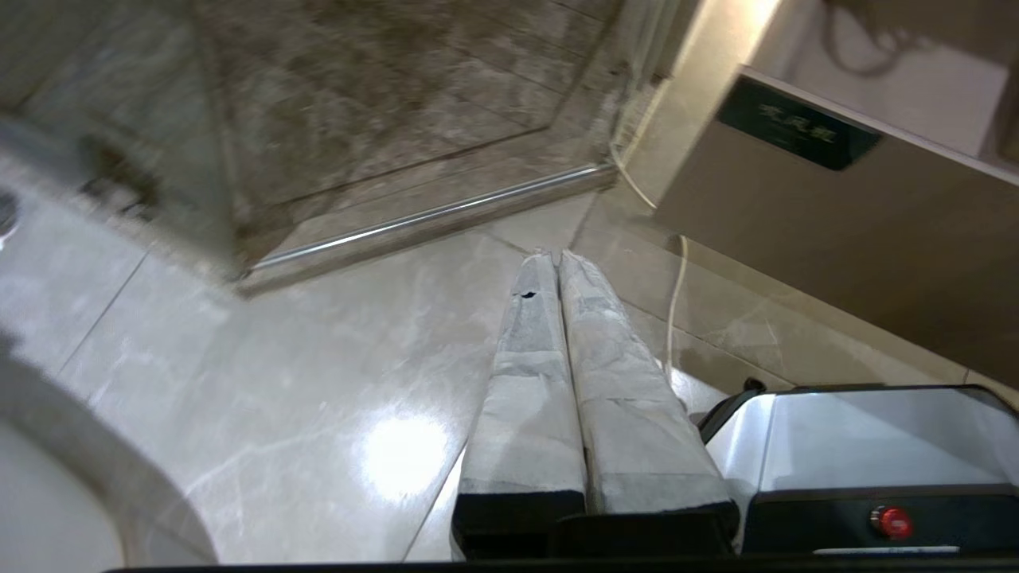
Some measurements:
Quick question, how long is the dark label in mm? Answer: 97 mm
How much is the distance from the floor tiles to the dark label in mm? Answer: 712 mm
